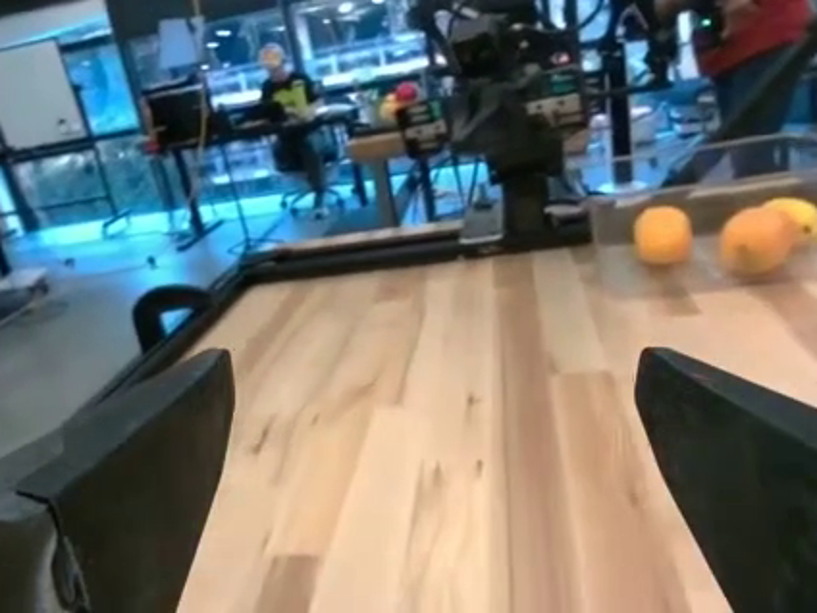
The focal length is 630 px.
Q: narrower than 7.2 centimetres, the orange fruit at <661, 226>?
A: Yes
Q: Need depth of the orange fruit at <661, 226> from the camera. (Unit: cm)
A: 55.6 centimetres
